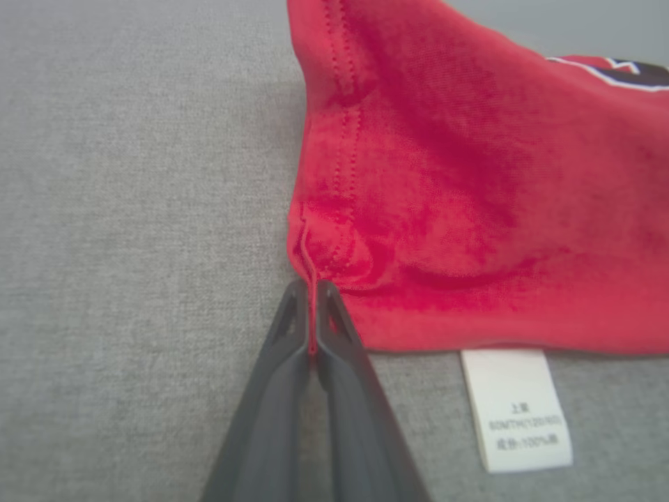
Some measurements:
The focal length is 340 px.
The depth of point 219,385 is 8.8 centimetres.
Seen from the camera, point 148,459 lies at a depth of 7.8 centimetres.
Point 379,208 is at a depth of 11.2 centimetres.
The segment joining point 382,268 and point 379,208 has a length of 2.0 centimetres.
The estimated depth of point 642,477 from the camera is 9.7 centimetres.
Seen from the camera, point 435,412 lies at a depth of 9.6 centimetres.
